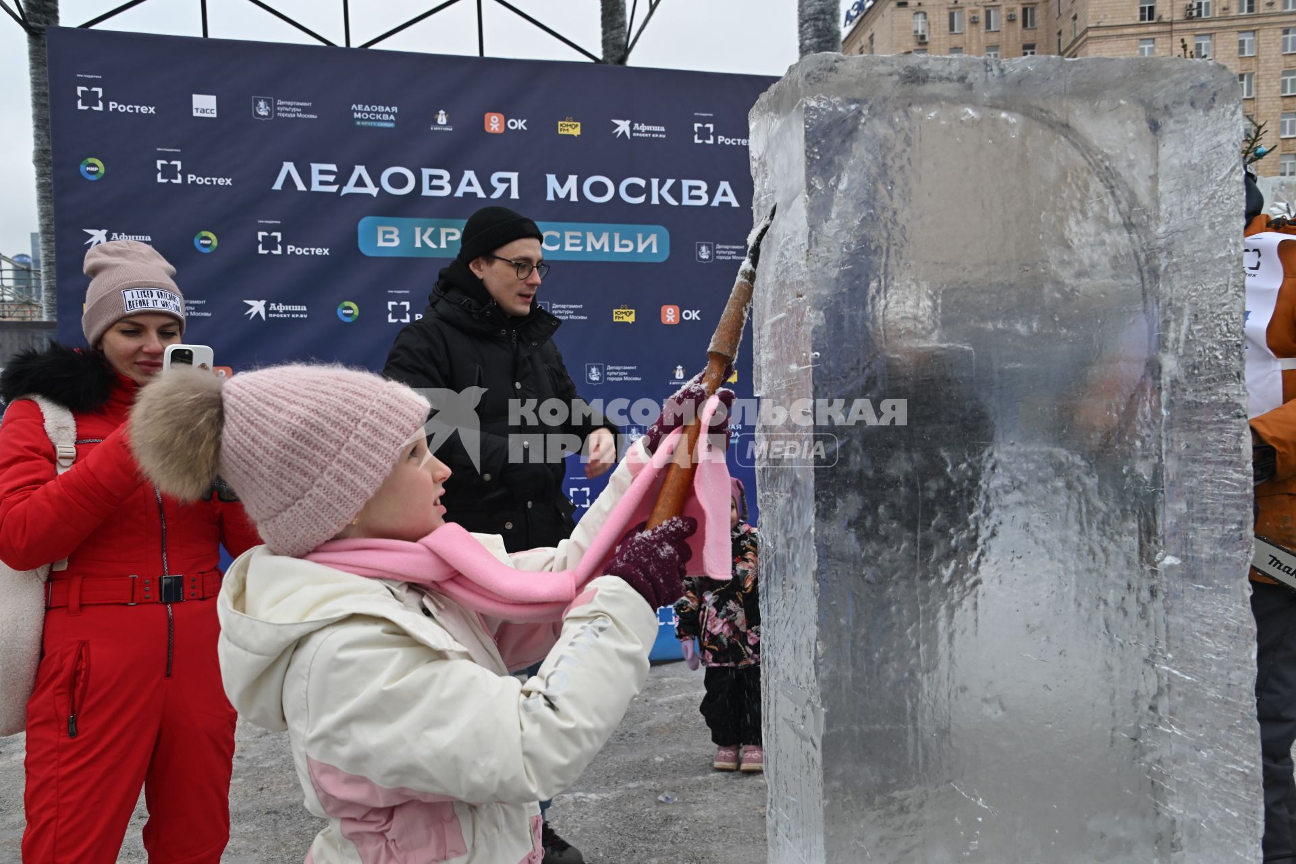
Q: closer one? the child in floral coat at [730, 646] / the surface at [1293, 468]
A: I'd say the surface at [1293, 468].
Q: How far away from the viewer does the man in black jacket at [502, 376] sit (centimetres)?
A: It's roughly 279.1 cm from the lens.
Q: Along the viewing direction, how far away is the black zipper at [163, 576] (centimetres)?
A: I'd say 229.6 cm.
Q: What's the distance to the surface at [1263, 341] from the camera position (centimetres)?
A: Approximately 244.1 cm.
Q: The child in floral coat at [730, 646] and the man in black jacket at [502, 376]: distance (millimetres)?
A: 1276 mm or so.
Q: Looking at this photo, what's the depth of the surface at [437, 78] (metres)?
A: 4.169 m or so.
